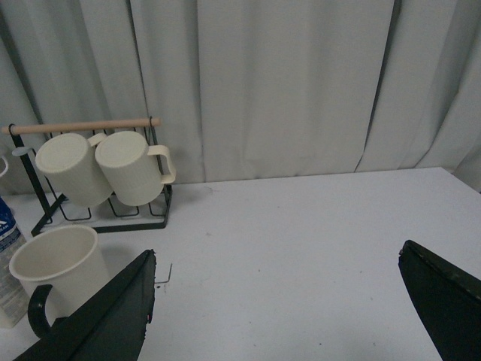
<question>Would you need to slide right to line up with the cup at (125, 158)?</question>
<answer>No.</answer>
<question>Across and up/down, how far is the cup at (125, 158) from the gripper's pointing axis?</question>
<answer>173 mm left and 112 mm down.</answer>
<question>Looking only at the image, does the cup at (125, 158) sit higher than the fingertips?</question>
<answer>Yes.</answer>
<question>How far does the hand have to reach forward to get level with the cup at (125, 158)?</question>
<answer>311 mm.</answer>
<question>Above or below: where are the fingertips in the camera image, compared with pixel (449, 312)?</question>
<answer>Above.</answer>
